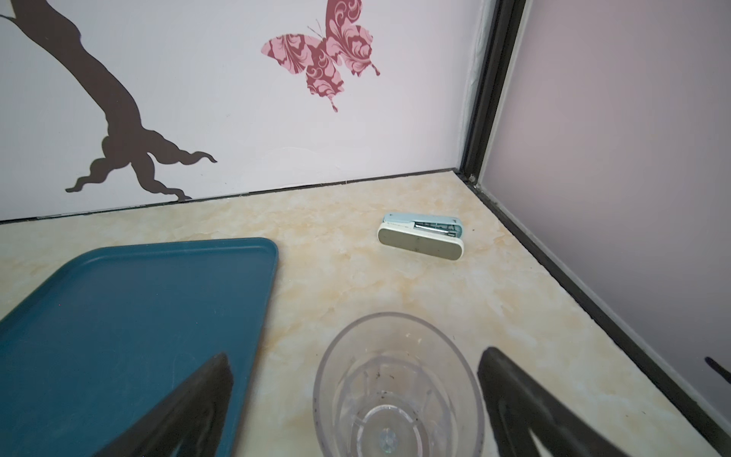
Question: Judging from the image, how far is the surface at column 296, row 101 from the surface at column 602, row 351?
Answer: approx. 49 cm

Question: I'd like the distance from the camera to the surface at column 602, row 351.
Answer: approx. 23 cm

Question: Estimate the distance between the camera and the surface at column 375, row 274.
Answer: approx. 31 cm

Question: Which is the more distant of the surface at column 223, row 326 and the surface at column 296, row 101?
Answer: the surface at column 296, row 101

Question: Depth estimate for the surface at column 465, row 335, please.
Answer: approx. 25 cm

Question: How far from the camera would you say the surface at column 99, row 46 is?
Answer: approx. 36 cm

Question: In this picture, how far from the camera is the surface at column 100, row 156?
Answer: approx. 43 cm

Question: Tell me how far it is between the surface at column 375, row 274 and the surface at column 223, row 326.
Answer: approx. 17 cm

